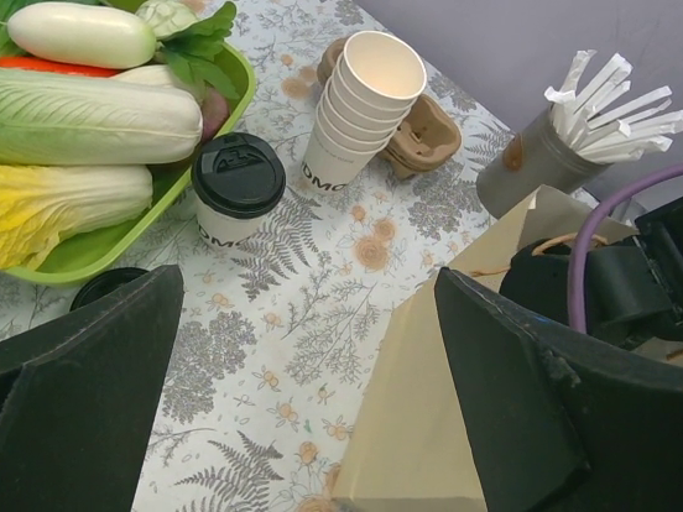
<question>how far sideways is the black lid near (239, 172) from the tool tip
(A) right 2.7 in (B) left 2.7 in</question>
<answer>B</answer>
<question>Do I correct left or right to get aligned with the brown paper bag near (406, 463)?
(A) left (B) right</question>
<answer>B</answer>
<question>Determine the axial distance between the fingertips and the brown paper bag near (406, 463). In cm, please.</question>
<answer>0.7 cm.</answer>
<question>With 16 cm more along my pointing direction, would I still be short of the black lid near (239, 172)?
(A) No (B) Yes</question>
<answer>B</answer>
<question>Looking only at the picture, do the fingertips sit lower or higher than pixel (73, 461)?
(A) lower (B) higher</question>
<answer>B</answer>
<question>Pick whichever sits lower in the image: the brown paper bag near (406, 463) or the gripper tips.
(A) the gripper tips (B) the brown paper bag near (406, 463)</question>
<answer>B</answer>
